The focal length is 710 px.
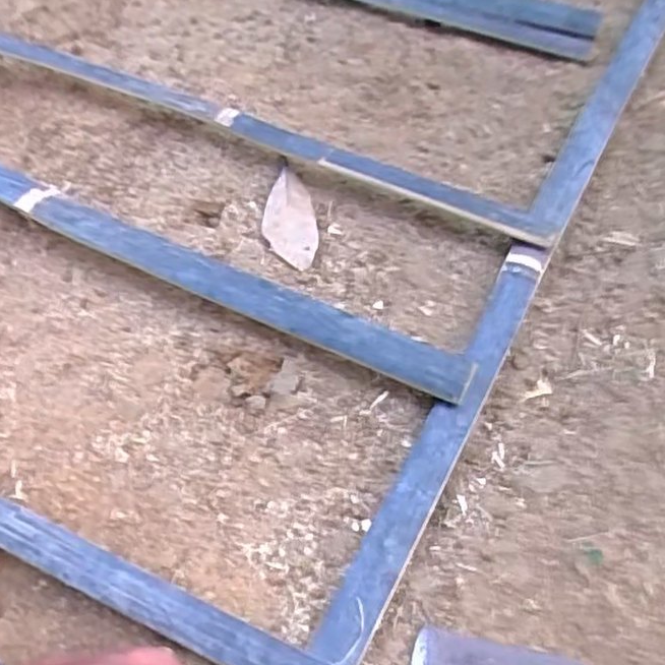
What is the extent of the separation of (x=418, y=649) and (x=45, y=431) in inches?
11.46

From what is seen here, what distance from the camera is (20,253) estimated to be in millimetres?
588

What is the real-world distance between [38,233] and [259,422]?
270 millimetres

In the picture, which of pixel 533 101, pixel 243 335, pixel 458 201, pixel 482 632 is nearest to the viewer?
pixel 482 632

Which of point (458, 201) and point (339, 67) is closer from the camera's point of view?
point (458, 201)

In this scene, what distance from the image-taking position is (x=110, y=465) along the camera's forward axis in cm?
48.0

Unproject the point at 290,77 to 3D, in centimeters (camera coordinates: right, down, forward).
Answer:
(-4.2, -25.1, 70.6)

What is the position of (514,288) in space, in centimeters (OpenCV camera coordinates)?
(13.5, -3.3, 53.6)

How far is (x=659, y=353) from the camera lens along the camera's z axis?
519mm

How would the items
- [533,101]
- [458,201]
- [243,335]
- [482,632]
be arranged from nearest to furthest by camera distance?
[482,632] → [243,335] → [458,201] → [533,101]

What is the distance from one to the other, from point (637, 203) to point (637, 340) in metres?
0.14

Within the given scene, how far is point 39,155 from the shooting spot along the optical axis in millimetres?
647

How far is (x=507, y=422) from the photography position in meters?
0.49

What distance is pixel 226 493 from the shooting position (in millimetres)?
466

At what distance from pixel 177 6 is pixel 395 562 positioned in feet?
2.12

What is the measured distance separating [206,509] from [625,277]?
0.36m

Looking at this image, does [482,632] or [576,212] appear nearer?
[482,632]

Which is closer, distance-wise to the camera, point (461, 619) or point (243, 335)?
point (461, 619)

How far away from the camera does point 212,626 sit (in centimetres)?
39.2

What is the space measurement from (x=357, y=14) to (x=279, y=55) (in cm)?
10.3

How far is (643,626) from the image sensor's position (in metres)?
0.42

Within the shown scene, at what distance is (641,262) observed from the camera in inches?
22.32

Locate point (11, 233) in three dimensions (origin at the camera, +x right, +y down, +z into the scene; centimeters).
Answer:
(-27.6, -8.5, 60.0)
